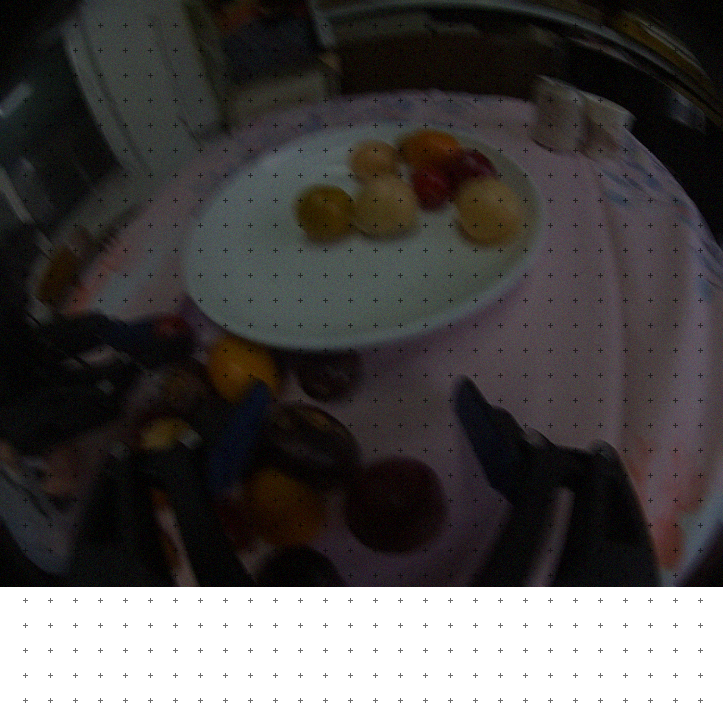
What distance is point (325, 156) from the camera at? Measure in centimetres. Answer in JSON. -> {"result_cm": 25.6}
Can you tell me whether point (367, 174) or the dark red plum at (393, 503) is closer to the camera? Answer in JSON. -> {"result": "dark red plum at (393, 503)"}
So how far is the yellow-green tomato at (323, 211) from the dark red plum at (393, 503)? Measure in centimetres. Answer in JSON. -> {"result_cm": 15.5}
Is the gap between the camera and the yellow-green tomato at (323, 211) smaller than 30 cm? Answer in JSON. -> {"result": true}
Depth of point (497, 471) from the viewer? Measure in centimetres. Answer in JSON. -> {"result_cm": 6.8}
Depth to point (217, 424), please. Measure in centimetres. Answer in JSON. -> {"result_cm": 7.8}
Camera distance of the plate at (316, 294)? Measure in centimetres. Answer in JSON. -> {"result_cm": 16.1}
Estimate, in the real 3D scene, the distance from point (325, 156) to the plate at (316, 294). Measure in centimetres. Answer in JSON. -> {"result_cm": 17.7}
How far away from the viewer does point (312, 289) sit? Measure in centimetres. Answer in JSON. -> {"result_cm": 16.4}
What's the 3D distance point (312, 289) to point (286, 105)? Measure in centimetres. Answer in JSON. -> {"result_cm": 123.7}
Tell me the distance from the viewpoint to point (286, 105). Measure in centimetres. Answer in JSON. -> {"result_cm": 96.4}
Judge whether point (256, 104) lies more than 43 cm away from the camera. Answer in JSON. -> {"result": true}
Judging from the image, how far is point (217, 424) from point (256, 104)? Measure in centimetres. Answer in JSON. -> {"result_cm": 143.5}
